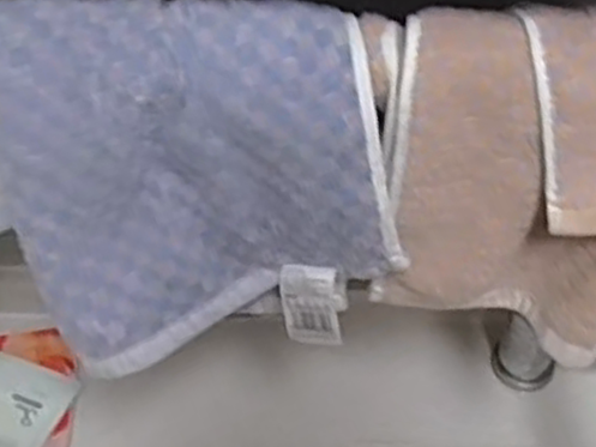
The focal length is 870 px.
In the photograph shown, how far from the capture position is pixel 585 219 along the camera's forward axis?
39.5 centimetres

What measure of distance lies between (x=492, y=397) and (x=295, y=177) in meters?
0.33

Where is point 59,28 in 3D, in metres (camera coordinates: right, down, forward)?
(-0.102, -0.086, 0.386)

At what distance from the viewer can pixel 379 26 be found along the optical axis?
15.30 inches

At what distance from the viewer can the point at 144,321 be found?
0.45 meters

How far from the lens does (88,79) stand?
387 millimetres

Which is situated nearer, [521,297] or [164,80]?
[164,80]

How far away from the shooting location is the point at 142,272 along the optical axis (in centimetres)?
44.1

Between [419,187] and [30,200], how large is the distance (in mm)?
179

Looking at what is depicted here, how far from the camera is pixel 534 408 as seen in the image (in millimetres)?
641

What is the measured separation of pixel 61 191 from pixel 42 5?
0.273 ft

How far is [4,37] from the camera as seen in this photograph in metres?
0.39

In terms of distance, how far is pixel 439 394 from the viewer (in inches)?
26.35

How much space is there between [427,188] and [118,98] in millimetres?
149

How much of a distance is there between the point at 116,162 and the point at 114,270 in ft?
0.20

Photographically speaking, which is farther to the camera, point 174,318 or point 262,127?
point 174,318

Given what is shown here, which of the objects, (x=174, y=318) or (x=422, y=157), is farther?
(x=174, y=318)

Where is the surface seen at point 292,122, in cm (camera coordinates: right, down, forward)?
(-0.2, -4.5, 38.8)

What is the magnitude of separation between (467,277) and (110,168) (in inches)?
7.42

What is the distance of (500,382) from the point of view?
65.8 cm

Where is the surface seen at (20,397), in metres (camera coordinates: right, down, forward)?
(-0.193, 0.121, 0.651)
